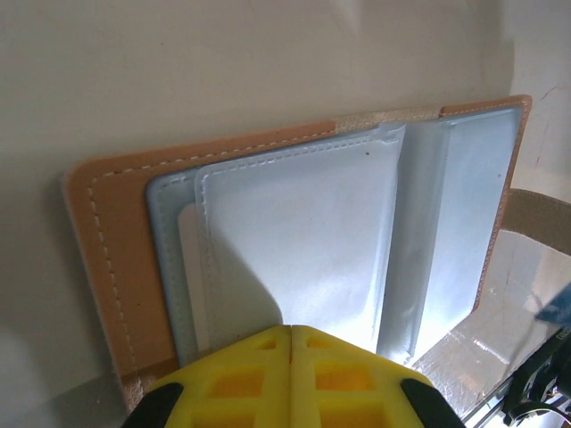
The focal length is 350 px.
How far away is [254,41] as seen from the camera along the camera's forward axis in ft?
0.23

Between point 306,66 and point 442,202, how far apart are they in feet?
0.20

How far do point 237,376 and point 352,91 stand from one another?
73 mm

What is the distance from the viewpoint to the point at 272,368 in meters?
0.07

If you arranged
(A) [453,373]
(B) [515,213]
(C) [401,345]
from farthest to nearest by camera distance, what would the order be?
(A) [453,373]
(B) [515,213]
(C) [401,345]

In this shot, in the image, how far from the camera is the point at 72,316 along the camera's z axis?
2.69 inches

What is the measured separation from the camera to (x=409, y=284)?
118 millimetres

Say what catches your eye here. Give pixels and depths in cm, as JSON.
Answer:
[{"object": "card holder", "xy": [312, 241], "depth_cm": 8.5}]

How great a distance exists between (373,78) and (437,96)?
0.102 feet

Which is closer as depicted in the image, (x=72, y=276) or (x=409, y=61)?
(x=72, y=276)

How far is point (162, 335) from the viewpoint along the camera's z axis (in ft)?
0.24

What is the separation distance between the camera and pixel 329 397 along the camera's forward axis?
5.9cm

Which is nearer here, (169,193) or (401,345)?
(169,193)

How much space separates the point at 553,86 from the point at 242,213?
0.543 feet

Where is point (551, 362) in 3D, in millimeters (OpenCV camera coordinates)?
(263, 147, 343)

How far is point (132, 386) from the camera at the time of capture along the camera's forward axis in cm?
7.6

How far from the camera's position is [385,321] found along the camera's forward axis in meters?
0.12

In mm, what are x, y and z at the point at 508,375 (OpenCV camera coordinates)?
(190, 139, 296)
